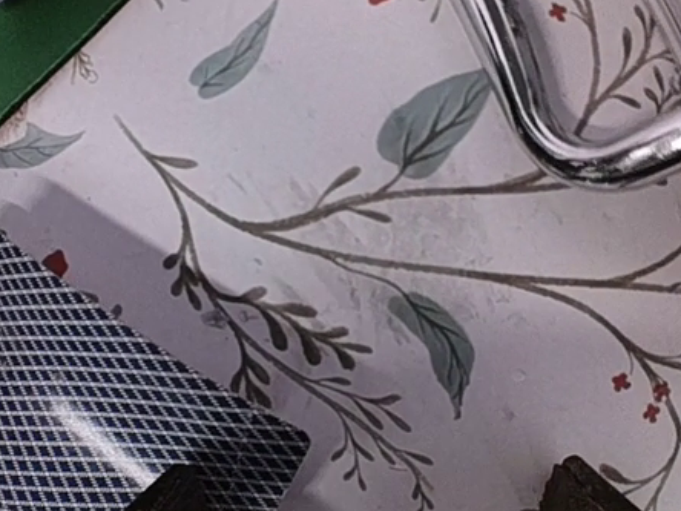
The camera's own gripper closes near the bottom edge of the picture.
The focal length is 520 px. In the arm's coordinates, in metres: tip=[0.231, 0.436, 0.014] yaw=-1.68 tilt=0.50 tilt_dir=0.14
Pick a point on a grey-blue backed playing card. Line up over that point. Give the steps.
Grey-blue backed playing card: pixel (48, 415)
Going straight down, the gripper lands at: (379, 479)
Gap right in the picture ≈ -0.071 m
Gap up in the picture ≈ 0.012 m
Picture right, in the arm's axes = (cos(yaw), sin(yaw)) = (cos(-1.68), sin(-1.68)) = (-0.109, -0.994)
Picture up, in the arm's axes = (-sin(yaw), cos(yaw)) = (0.994, -0.109)
Move = gap right × picture right + gap up × picture up = -0.071 × (-0.109, -0.994) + 0.012 × (0.994, -0.109) = (0.020, 0.069) m
Goal = tip + move = (0.231, 0.436) + (0.020, 0.069) = (0.251, 0.505) m
Distance to move = √(0.020² + 0.069²) = 0.072 m
Lined up already (within 0.02 m)? 0.072 ≥ 0.02, so no
